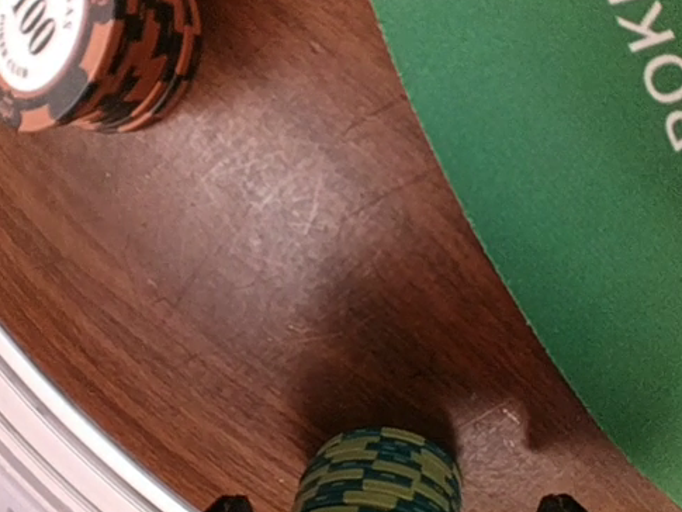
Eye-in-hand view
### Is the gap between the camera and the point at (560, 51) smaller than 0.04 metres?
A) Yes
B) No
B

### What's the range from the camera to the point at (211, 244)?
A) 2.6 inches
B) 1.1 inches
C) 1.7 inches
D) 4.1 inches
D

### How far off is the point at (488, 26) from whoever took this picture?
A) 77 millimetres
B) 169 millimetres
A

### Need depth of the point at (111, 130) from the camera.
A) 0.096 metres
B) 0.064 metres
A

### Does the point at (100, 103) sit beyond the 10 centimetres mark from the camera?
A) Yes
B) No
B

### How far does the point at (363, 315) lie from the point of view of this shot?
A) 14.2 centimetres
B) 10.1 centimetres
B

